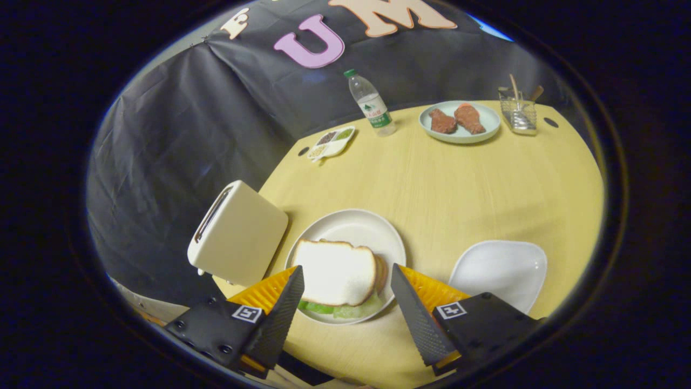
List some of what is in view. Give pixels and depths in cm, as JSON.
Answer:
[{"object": "leafy greens", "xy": [345, 310], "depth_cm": 18.7}]

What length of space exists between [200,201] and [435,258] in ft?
3.088

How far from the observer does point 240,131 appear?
27.99 inches

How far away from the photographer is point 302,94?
0.628 meters

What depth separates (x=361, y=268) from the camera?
0.685 feet

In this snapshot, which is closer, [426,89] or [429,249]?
[429,249]

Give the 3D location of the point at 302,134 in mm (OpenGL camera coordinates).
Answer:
(-253, 403, -850)

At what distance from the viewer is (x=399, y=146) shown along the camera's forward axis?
1.265ft

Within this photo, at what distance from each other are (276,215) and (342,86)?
607mm

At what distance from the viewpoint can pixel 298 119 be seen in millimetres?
763

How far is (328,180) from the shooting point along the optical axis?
0.425m

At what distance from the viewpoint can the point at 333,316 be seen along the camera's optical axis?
0.620ft

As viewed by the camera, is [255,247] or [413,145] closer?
[255,247]

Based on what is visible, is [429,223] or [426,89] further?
[426,89]

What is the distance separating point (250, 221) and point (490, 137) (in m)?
0.535

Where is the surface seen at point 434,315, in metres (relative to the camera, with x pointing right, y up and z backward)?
(0.044, -0.068, -0.065)

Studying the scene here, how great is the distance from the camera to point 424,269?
0.641 ft

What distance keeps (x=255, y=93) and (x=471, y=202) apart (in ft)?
3.302
